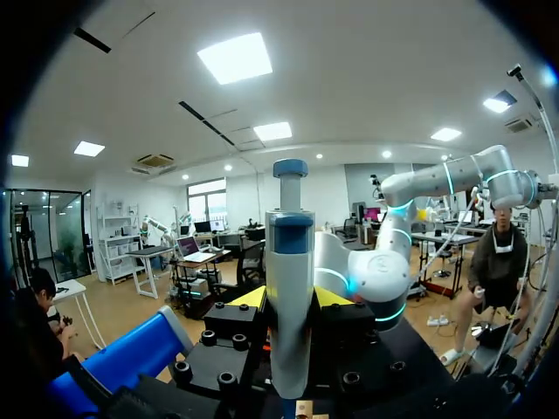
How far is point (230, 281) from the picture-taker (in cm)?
316.3

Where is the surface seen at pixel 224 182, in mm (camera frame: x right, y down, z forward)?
(-1999, -1118, 5547)

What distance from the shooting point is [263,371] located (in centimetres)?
35.8

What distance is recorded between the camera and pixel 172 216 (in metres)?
5.12

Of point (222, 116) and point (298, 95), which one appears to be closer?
point (298, 95)

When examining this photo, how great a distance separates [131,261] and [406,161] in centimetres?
742.6

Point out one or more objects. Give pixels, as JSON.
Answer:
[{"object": "blue pipette", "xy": [288, 253]}]

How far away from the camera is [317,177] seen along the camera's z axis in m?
5.32

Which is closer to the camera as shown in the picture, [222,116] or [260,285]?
[260,285]

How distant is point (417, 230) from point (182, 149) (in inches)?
240.70

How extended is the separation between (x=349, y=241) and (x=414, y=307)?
1.19 m

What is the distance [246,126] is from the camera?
2.69 m

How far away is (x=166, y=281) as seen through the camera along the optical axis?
118.51 inches

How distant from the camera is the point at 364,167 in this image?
17.164 ft

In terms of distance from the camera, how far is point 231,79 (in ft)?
4.73

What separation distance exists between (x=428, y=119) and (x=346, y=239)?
2644 mm

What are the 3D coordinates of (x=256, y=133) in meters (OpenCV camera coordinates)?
(-0.569, -1.505, 3.035)

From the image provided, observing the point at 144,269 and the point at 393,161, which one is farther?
the point at 393,161
